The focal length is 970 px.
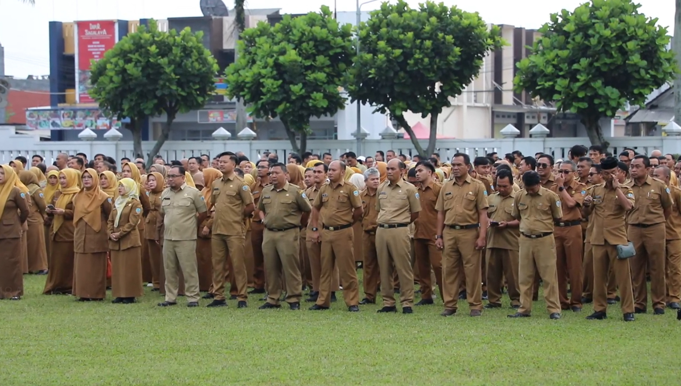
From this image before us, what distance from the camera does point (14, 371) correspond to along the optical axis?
28.2 feet

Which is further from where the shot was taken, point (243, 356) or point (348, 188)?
point (348, 188)

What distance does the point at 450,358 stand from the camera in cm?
898

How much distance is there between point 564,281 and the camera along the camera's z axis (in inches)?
495

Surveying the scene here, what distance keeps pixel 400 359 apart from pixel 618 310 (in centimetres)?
443

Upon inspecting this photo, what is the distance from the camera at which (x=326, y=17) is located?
96.7 ft

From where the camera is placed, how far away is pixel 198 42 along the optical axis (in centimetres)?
3173

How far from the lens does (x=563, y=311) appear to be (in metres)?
12.3

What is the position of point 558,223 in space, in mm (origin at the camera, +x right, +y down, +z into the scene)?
(2753, 382, 12273)

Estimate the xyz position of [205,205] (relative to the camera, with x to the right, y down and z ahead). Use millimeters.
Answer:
(-1820, 165, 13141)

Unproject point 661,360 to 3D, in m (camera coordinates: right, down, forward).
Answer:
(2.90, 1.51, 8.80)

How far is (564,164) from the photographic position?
1234 cm

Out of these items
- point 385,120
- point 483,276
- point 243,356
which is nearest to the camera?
point 243,356

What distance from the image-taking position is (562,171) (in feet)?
40.2

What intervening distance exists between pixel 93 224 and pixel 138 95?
1789cm

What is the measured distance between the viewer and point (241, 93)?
2962 cm

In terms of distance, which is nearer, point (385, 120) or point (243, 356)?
point (243, 356)

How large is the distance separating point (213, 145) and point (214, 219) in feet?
60.9

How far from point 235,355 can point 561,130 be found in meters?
46.6

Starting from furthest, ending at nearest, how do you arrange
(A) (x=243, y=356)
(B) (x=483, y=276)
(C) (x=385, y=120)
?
1. (C) (x=385, y=120)
2. (B) (x=483, y=276)
3. (A) (x=243, y=356)

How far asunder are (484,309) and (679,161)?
6.17 m

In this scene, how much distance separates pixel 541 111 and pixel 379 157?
31.8 meters

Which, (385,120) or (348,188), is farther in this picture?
(385,120)
